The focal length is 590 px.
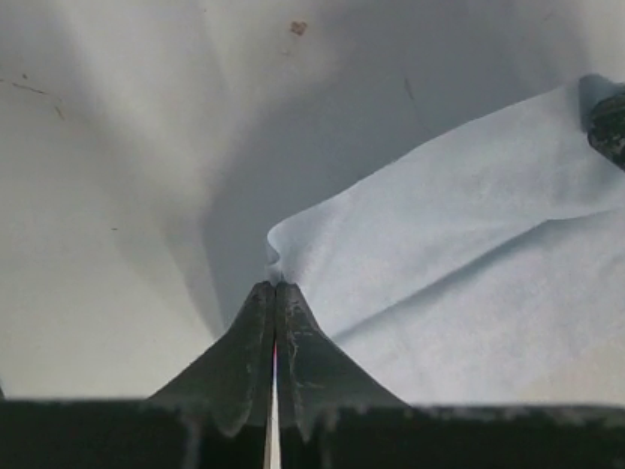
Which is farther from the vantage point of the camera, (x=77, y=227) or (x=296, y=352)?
(x=77, y=227)

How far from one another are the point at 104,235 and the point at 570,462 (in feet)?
0.48

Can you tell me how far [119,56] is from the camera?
144 millimetres

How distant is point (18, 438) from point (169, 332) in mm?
150

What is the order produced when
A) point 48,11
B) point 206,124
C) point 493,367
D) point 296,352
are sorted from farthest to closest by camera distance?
point 493,367 → point 206,124 → point 48,11 → point 296,352

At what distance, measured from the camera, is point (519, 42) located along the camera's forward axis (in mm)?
171

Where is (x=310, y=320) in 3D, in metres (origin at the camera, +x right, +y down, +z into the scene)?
(-0.001, 0.017, 0.116)

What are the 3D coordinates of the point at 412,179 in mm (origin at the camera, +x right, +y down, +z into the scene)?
(28, -16, 167)

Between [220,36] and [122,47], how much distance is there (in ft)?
0.08

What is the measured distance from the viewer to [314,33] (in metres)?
0.15

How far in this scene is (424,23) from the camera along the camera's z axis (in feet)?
0.53

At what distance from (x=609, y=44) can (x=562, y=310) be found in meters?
0.09

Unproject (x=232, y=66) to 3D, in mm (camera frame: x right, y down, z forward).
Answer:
(-21, -44, 153)

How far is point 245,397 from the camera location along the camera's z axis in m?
0.08

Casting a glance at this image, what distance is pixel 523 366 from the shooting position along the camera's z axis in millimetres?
222

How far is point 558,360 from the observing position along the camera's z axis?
22.6 centimetres

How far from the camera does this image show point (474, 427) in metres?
0.04

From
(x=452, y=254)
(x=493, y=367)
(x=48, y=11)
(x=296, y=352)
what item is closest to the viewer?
(x=296, y=352)

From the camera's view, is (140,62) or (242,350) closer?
(242,350)

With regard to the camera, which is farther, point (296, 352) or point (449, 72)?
point (449, 72)

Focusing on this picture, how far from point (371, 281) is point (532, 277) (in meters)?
0.06

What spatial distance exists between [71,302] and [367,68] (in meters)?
0.11

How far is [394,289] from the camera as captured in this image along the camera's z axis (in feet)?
0.63
